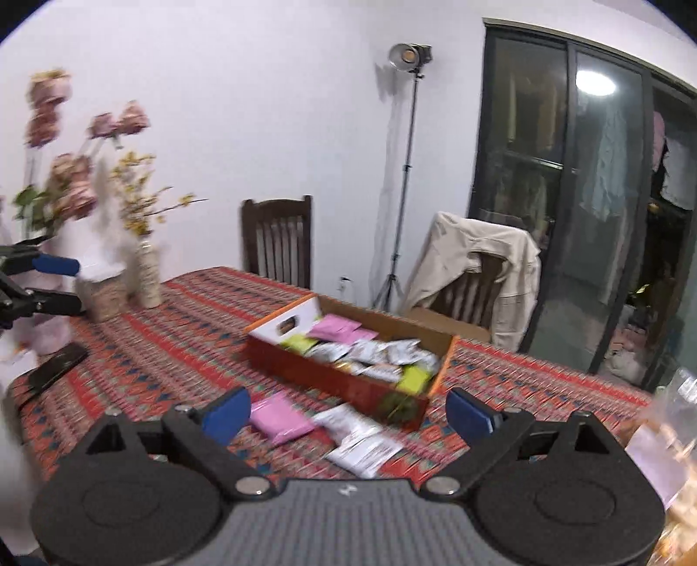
I want to know how far the spot at pixel (593,150) is from the camera. [meters] Just the number. -> 1.46
I want to know how far the spot at pixel (598,326) is from the camera. [meters] Just the number. -> 1.77
I want to know how far the spot at pixel (367,267) is from the camera. [meters] Just the number. -> 2.03
I want to know how far the spot at pixel (314,173) is from the camera. [meters] Just the number. -> 1.35
I want to know how far the spot at pixel (425,304) is from the camera. [meters] Just the number. -> 1.40
I want to know how far the spot at pixel (543,289) is from the camera. [meters] Just the number. -> 1.80
the depth at the spot at pixel (570,336)? [meters] Just the number. -> 1.88
